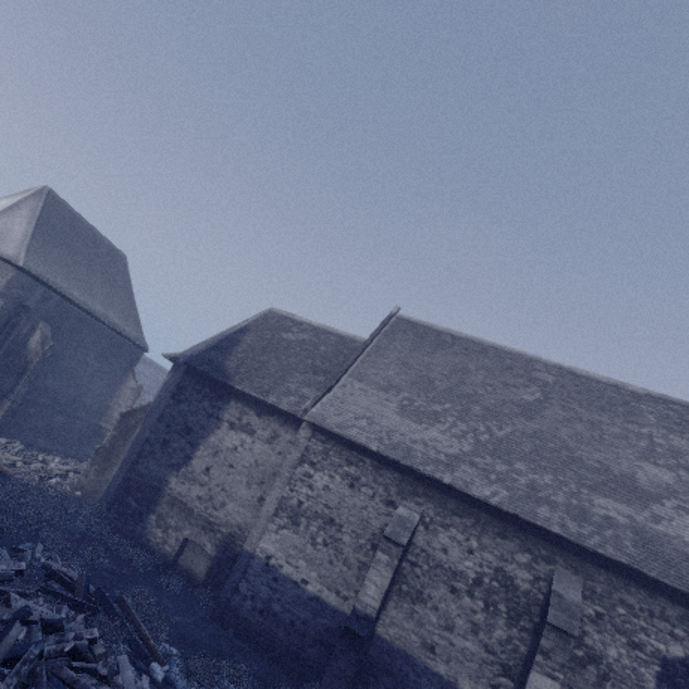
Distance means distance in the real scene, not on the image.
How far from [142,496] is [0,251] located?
12.7m

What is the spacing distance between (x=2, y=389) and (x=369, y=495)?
58.3 ft

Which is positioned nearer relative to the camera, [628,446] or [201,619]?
[201,619]

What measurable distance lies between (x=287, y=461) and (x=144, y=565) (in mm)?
6348

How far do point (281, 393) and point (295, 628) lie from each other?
759cm

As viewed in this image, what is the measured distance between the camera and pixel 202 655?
11.3 meters

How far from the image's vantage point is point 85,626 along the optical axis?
10063 mm

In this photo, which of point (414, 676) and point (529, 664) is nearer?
point (529, 664)

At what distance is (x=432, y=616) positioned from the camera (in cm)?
1386

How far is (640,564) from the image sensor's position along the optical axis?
42.9ft

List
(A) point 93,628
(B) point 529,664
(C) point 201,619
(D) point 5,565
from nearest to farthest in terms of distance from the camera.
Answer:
(A) point 93,628 < (D) point 5,565 < (B) point 529,664 < (C) point 201,619

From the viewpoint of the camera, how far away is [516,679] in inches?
511

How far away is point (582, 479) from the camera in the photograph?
50.7 ft

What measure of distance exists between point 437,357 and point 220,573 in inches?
445

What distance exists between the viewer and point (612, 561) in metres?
13.6

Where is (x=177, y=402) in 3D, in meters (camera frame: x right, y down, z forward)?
(-6.91, 2.40, 19.03)

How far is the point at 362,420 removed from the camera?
1672cm

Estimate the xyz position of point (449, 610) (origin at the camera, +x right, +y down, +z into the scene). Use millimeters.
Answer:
(2810, 7368, 13845)

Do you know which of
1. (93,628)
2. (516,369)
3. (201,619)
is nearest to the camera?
(93,628)

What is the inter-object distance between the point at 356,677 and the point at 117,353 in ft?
69.0

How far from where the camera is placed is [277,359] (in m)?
20.0

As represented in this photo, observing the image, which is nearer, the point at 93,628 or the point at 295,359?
the point at 93,628

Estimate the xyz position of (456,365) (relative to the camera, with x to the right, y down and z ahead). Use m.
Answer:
(4.27, 0.81, 19.31)
